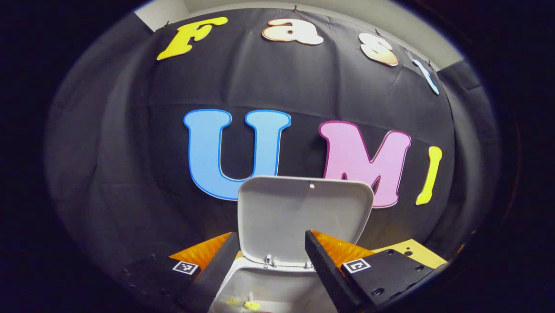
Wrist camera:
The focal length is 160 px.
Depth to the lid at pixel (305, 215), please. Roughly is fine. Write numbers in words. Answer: nineteen centimetres
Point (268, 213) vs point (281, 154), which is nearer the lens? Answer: point (268, 213)
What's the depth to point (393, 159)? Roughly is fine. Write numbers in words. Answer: forty-one centimetres
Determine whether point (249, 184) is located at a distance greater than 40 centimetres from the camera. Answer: nope
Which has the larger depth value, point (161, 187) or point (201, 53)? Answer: point (161, 187)
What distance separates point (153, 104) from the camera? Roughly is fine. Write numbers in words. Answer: forty-one centimetres
